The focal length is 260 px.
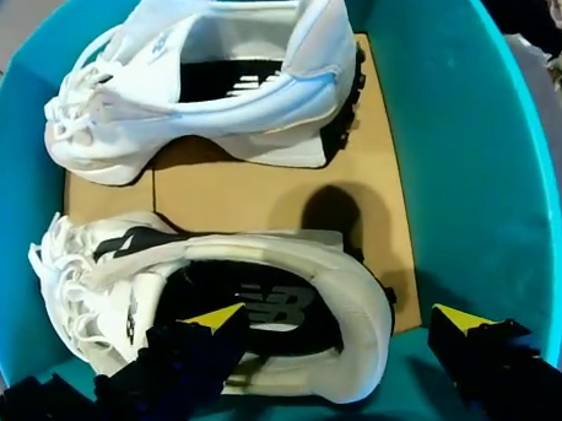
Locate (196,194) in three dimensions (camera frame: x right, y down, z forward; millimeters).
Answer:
(-70, -13, 205)

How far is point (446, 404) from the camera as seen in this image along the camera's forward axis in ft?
0.269

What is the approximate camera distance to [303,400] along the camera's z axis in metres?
0.121

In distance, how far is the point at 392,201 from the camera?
0.189m

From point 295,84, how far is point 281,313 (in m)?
0.125

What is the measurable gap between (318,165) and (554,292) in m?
0.169

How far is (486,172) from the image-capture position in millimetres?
88

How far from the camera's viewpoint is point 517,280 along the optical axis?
0.234 feet

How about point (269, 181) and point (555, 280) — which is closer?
point (555, 280)

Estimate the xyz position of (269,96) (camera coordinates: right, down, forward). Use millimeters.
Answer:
(-7, -52, 111)

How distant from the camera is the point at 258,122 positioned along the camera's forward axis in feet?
0.410

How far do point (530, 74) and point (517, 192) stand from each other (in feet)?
1.085

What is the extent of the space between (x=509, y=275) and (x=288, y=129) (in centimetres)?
13.8

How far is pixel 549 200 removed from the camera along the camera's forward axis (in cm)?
5.3

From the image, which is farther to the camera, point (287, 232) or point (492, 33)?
point (287, 232)

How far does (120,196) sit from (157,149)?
0.066 m

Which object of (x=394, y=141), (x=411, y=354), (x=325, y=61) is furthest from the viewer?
(x=394, y=141)

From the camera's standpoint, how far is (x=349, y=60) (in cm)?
10.8

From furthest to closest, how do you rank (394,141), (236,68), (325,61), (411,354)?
(394,141) → (236,68) → (411,354) → (325,61)

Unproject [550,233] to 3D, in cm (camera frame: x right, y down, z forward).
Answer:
(9.2, 0.8, 5.3)

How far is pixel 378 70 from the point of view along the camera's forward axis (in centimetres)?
19.6

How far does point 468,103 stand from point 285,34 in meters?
0.118

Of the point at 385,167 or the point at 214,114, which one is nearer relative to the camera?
the point at 214,114
